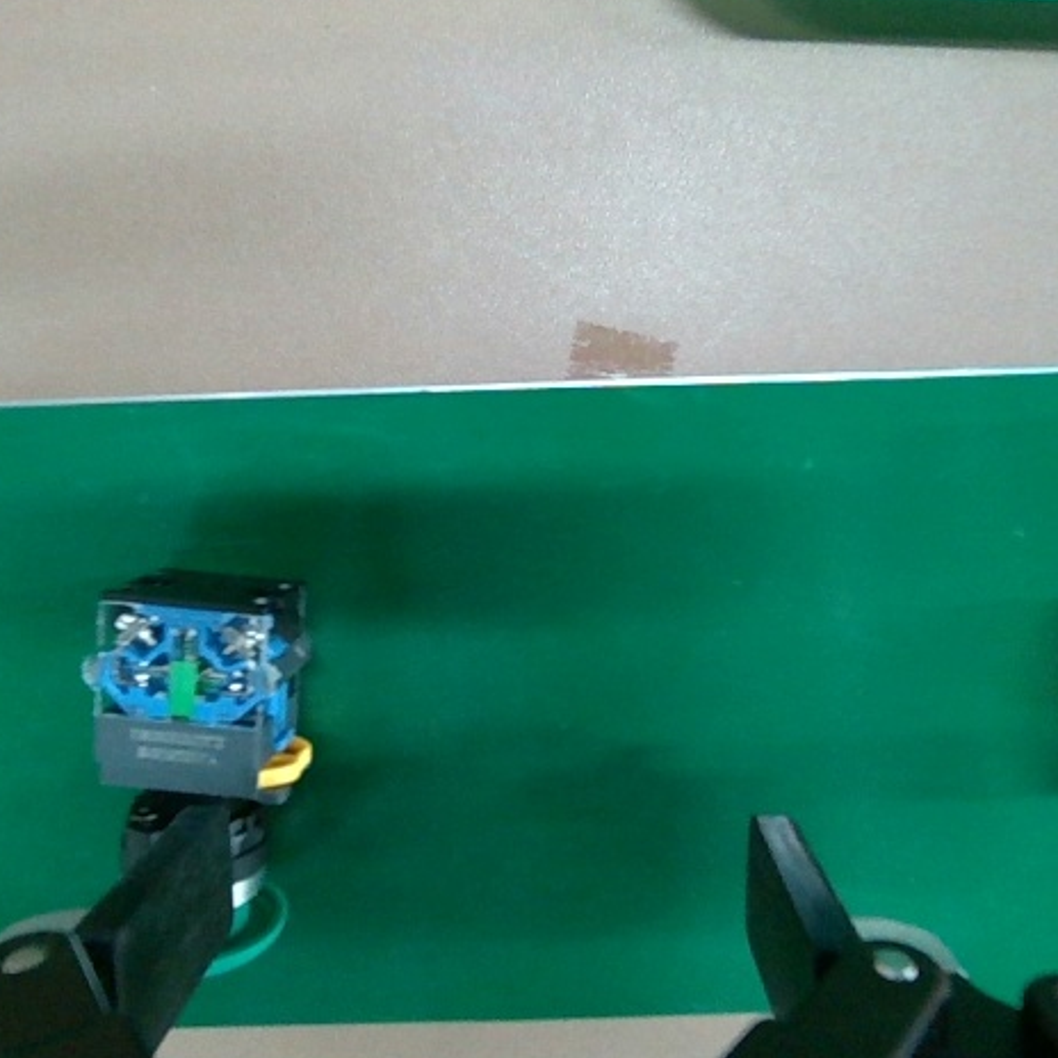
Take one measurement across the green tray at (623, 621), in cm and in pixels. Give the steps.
Physical size ≈ 14.4 cm
Edge pixels: (542, 391), (558, 1013)
Size in pixels = √((558 − 542)² + (1013 − 391)²) = 622 px
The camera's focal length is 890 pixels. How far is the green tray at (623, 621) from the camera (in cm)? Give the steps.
Depth = focal length × physical size / size in pixels = 890 × 14.4 / 622 = 20.6 cm
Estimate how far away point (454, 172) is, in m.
0.24
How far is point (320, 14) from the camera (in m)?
0.24
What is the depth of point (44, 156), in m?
0.24
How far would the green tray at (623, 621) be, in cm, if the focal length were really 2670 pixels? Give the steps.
Depth = focal length × physical size / size in pixels = 2670 × 14.4 / 622 = 61.8 cm
